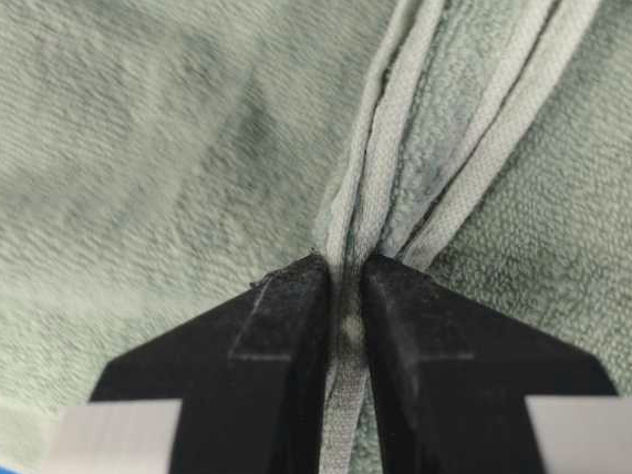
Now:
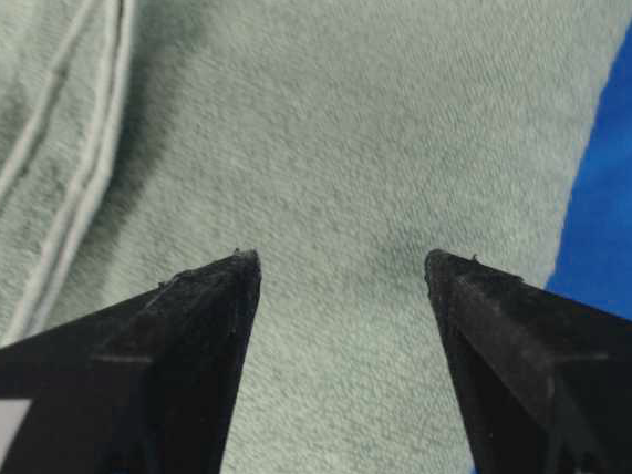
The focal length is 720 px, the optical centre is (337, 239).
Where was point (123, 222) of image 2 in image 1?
hidden
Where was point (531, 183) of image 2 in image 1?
out of view
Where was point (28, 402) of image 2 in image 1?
on the gripper
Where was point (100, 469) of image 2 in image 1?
on the gripper
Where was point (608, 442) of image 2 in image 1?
on the gripper
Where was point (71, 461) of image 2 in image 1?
on the gripper
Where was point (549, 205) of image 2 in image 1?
out of view
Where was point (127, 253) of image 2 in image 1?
hidden
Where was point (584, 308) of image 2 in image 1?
on the gripper
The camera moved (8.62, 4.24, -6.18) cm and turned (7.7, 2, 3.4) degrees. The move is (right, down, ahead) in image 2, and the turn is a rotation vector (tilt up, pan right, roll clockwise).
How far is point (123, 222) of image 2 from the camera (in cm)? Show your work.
Same point in image 1: hidden, so can't triangulate
Estimated depth: about 25.0 cm
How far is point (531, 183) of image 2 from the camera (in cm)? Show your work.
Same point in image 1: out of view, so can't triangulate
Estimated depth: about 24.3 cm
